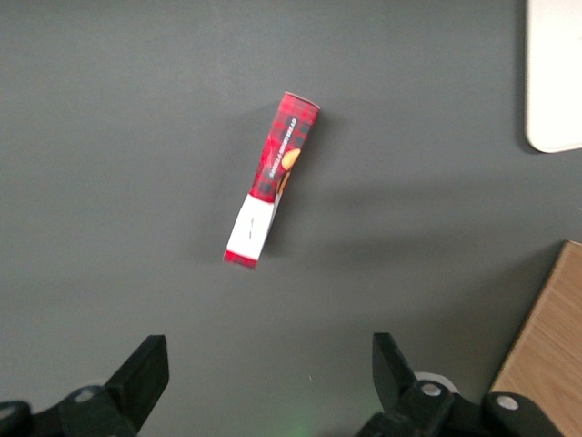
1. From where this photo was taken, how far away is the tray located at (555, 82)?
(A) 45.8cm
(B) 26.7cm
A
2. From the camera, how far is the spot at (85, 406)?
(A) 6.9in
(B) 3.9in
B
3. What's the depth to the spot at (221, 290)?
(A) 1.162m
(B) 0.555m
B
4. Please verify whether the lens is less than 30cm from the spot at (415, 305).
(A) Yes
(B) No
B
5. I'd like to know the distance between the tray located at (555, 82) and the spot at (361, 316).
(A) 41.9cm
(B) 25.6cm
A
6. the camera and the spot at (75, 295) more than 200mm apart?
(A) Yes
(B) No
A
